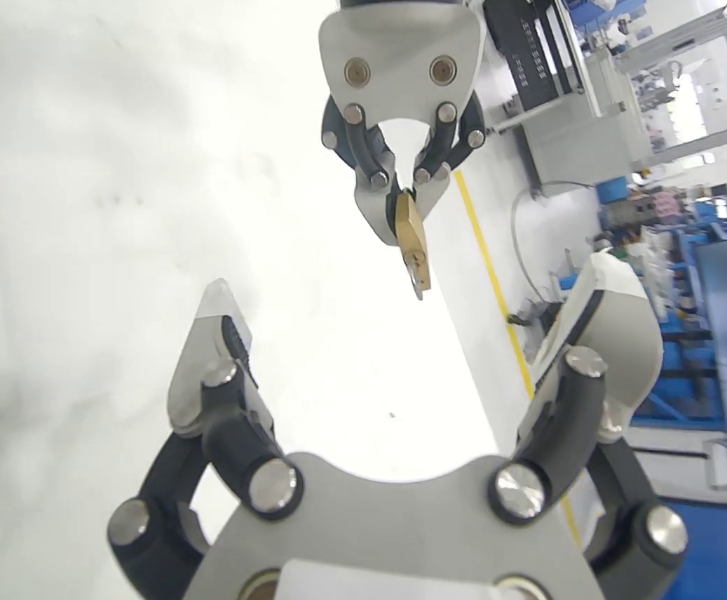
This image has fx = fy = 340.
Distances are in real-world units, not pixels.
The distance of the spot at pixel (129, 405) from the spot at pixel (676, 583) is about 346 centimetres.
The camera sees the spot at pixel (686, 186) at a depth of 411 centimetres.
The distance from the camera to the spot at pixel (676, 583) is 207 centimetres.
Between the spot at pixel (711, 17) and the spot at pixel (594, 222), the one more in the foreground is the spot at pixel (711, 17).
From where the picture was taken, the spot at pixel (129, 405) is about 29 centimetres away.
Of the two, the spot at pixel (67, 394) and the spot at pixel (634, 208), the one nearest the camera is the spot at pixel (67, 394).
